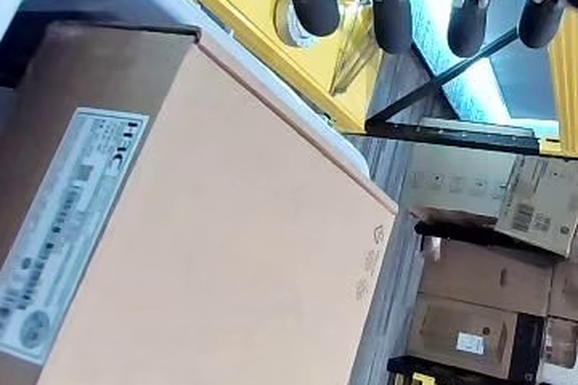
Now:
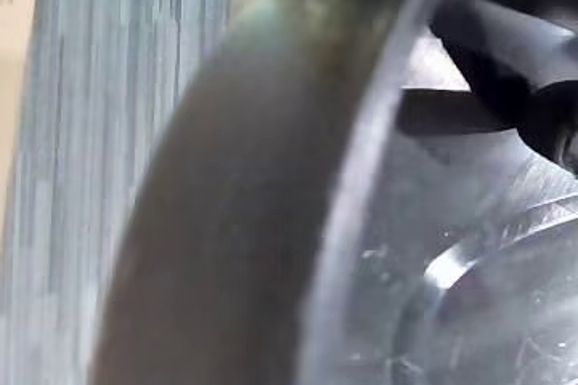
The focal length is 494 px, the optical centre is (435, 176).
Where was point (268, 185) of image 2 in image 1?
moved
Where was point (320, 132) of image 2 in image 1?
out of view
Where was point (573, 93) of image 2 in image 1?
on the gripper
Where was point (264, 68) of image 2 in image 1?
out of view
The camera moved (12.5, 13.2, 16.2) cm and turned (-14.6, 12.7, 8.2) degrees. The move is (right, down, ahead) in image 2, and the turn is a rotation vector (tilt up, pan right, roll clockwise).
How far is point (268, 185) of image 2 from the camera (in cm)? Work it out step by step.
Match in image 1: it moved, so can't triangulate
Depth by eye ≈ 6.5 cm
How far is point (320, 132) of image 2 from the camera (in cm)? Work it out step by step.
Match in image 1: out of view, so can't triangulate
Depth by eye ≈ 6.4 cm
